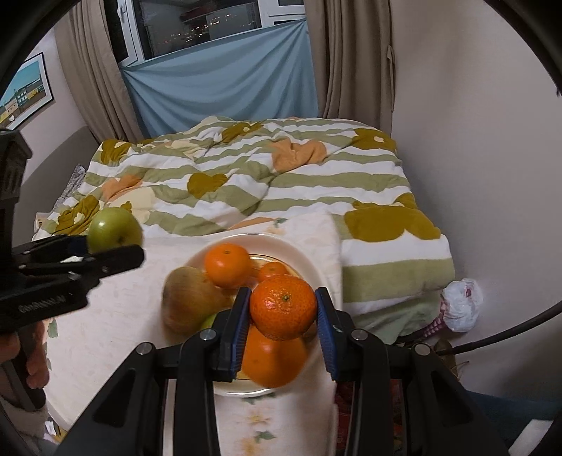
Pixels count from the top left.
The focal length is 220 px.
Operator: distance camera the brownish pear at 187,301
Roughly is fine. Say it as you would aloud.
Robot: Nineteen centimetres.
Operator: How far is the striped quilt at 281,182 away from the white plastic bag at 461,303? Roughly is fine. Say it as you would aloud.
Robot: Sixty-nine centimetres.
Operator: Compare the large orange at 272,357 with the striped quilt at 281,182: which one is closer to the camera?
Robot: The large orange.
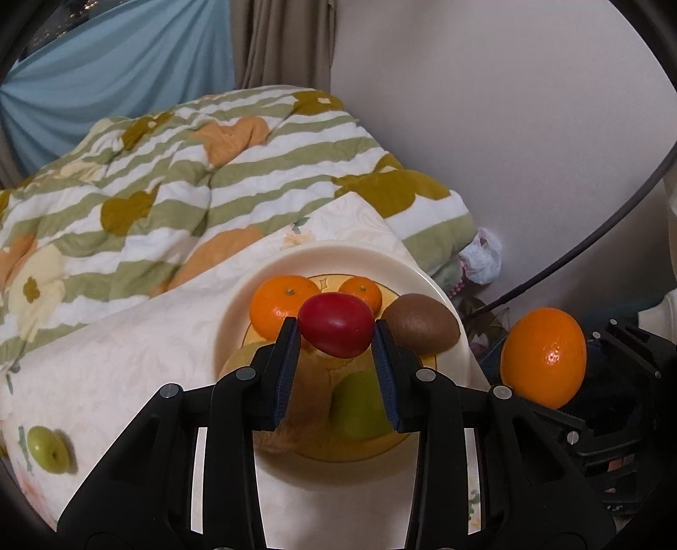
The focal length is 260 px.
Operator: distance camera the green fruit at 360,406
Roughly is fine. Say it as you would aloud.
Robot: Fourteen centimetres.
Operator: How far is the white floral cloth at 127,364 away from the orange at 544,358? Roughly is fine. Say it as you would aloud.
Robot: Thirty centimetres.
Operator: Compare the white floral cloth at 127,364 with the orange at 544,358: which one is closer to the camera?
Robot: The orange.
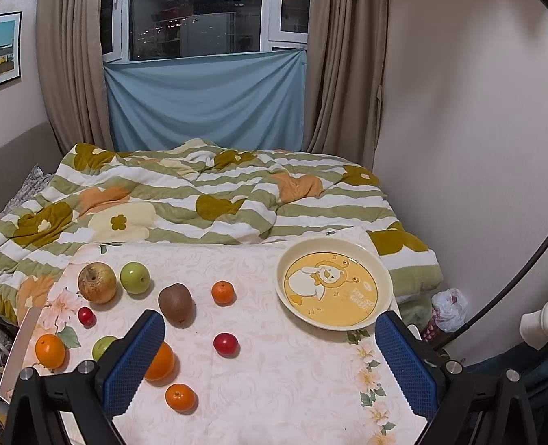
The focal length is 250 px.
Operator: distance camera pixel 325,317
Roughly is fine. Say it as you would aloud.
Robot: Thirty-six centimetres.
Operator: How far is the tangerine at 180,398 away from the plum at 226,344? Roughly is fine. Say it as you would aloud.
Robot: Ten centimetres.
Operator: Compare the plum at 226,344 with pixel 277,102: which one is closer to the camera?
Robot: The plum at 226,344.
